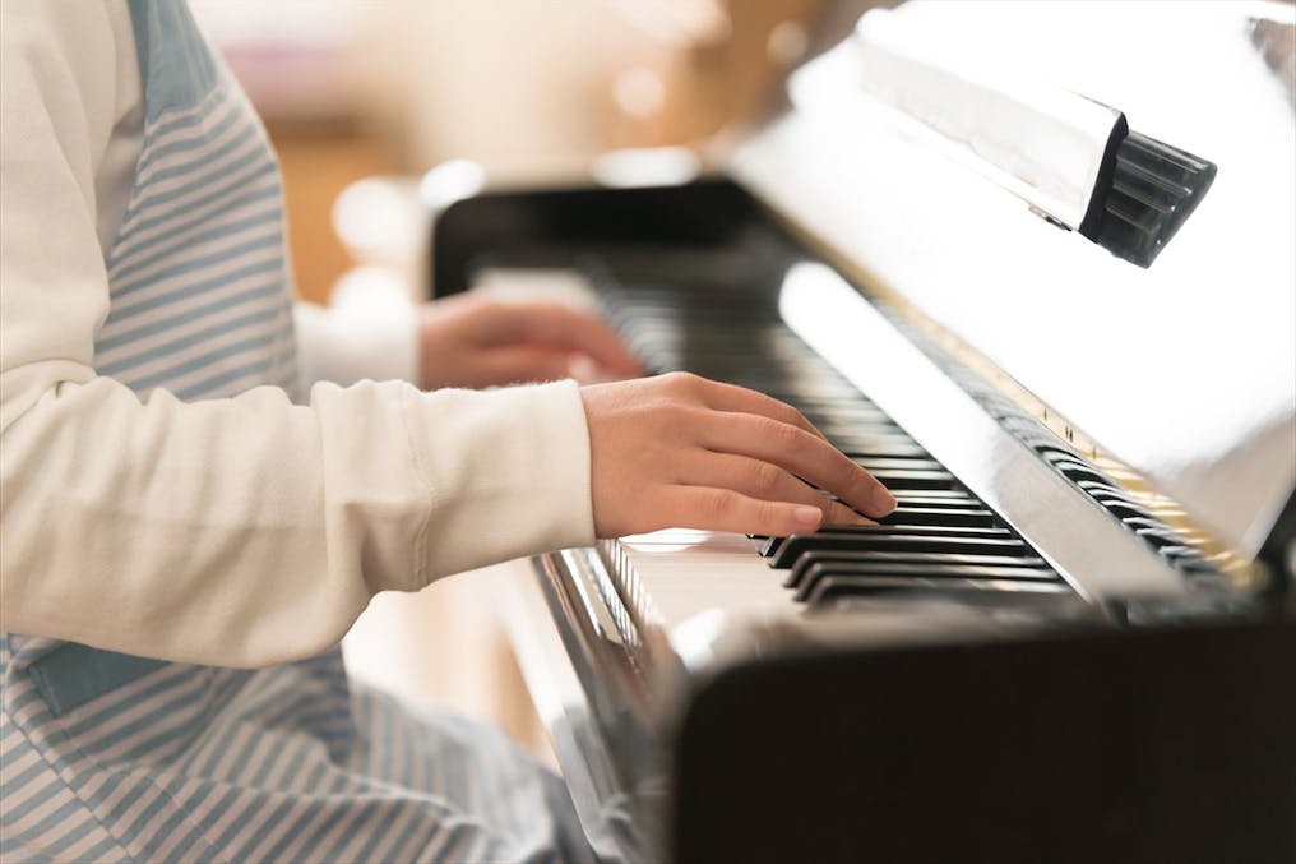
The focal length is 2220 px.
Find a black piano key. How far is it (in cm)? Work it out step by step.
Pixel: (902, 558)
Opposite edges: (794, 563), (1042, 558)
Size in pixels = sqrt((1042 - 794)^2 + (563 - 558)^2) = 248 px
Physical size ≈ 9.0 cm
Distance = focal length * physical size / size in pixels = 2220 * 9.0 / 248 = 80.6 cm
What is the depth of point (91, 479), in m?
0.758
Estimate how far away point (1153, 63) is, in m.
0.906
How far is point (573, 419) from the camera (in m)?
0.793
